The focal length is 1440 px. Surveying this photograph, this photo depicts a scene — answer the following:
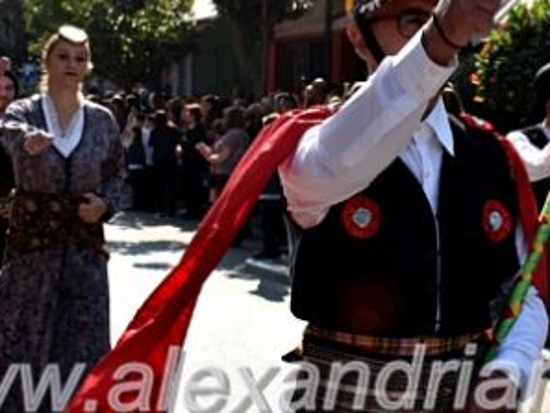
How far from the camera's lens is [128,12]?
29912 mm

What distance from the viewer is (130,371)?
120 inches

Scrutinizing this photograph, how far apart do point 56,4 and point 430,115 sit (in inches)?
1263

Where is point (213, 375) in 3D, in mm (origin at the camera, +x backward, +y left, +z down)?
(-8931, 372, 1030)

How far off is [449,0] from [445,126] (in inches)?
25.7

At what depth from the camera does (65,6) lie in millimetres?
31357

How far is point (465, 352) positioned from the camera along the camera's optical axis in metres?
3.02

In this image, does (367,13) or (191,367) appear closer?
(367,13)

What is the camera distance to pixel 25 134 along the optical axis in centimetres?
627

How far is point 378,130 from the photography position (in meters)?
2.57

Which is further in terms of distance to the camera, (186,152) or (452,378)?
(186,152)

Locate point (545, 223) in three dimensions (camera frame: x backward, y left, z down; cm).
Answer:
(-297, -56, 3)

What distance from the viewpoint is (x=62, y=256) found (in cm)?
641

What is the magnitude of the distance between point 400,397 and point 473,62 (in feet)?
27.0

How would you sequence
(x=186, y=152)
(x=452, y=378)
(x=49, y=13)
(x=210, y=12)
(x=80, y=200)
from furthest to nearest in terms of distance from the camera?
(x=49, y=13) > (x=210, y=12) > (x=186, y=152) > (x=80, y=200) > (x=452, y=378)

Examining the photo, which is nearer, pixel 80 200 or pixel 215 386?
pixel 80 200

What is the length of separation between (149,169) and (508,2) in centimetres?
780

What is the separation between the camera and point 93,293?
6423 mm

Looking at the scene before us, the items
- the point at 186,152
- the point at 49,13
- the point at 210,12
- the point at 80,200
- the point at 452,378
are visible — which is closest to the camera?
the point at 452,378

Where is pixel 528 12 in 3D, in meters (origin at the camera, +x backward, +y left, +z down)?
(-10.00, -1.78, -1.36)

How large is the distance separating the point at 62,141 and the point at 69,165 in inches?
4.4

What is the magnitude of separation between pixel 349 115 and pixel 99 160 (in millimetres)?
3919

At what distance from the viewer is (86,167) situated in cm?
637
